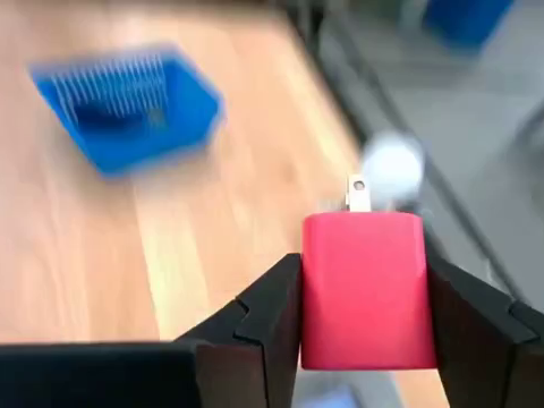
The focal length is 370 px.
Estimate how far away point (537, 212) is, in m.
2.04
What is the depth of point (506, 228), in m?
1.86
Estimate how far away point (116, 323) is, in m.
0.30
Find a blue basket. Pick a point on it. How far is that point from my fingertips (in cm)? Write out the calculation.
Where the fingertips would meet: pixel (361, 269), depth ~ 10.9 cm
Blue basket: pixel (133, 101), depth ~ 42.5 cm
Forward = object depth - fingertip depth = 42.5 - 10.9 = 31.6 cm
Right of the fingertips ~ -23.4 cm
Down from the fingertips ~ -14.0 cm
Distance = sqrt(forward**2 + right**2 + down**2) = sqrt(31.6**2 + (-23.4)**2 + (-14.0)**2) = 41.7 cm
